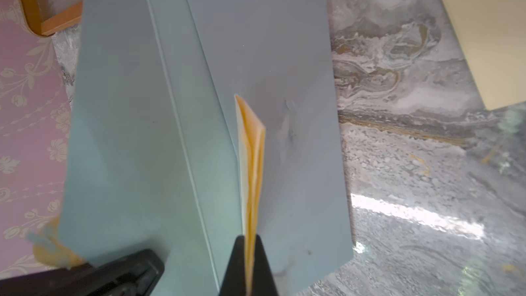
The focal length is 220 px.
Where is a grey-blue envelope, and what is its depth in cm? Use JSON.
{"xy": [202, 82], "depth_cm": 11.1}
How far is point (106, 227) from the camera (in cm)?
9.9
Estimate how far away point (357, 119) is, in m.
0.16
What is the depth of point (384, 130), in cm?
15.5
